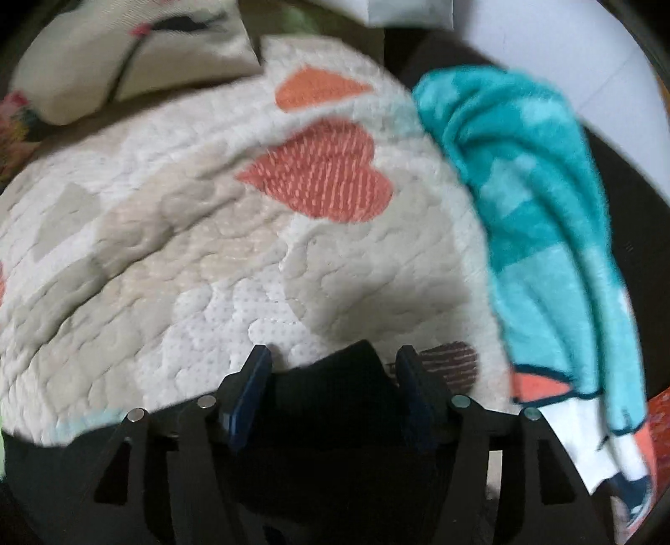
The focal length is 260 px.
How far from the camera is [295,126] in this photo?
0.145 meters

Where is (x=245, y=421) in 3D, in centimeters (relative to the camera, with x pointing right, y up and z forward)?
(-3.1, -4.8, 7.6)

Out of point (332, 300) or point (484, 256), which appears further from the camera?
point (484, 256)

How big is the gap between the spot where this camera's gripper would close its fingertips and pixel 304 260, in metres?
0.050

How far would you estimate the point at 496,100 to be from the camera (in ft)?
0.421

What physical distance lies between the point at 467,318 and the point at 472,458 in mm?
127

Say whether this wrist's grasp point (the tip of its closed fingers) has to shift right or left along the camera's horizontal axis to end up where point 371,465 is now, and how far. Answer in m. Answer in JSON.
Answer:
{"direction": "right", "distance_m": 0.020}

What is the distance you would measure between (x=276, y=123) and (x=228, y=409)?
0.523ft

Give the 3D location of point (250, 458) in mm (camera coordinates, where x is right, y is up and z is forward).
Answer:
(-43, -89, 104)

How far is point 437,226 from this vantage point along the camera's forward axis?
170 millimetres

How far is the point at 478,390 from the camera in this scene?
0.487 ft

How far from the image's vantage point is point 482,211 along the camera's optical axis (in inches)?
7.28

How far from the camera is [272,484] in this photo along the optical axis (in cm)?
9.8

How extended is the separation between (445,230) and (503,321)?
0.083 meters

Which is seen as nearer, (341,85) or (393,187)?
(393,187)

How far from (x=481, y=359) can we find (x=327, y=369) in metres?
0.111

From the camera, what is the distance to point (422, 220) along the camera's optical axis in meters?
0.167

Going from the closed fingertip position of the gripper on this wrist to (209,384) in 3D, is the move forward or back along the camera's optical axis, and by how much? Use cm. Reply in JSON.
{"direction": "back", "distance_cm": 2.0}

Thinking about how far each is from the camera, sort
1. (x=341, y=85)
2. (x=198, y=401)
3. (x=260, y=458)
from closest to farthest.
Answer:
1. (x=198, y=401)
2. (x=260, y=458)
3. (x=341, y=85)

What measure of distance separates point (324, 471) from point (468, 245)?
0.585 feet

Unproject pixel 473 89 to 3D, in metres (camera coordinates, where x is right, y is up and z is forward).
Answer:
(0.111, 0.153, 0.138)

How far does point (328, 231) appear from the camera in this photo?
0.146 m

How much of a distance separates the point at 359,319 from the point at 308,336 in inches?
1.18

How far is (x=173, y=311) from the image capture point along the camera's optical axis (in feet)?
0.373

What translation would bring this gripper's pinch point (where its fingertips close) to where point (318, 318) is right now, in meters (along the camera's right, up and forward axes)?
(-0.008, 0.016, 0.004)

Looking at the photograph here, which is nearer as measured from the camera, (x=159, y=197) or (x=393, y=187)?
(x=159, y=197)

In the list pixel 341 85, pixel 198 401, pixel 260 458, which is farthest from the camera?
pixel 341 85
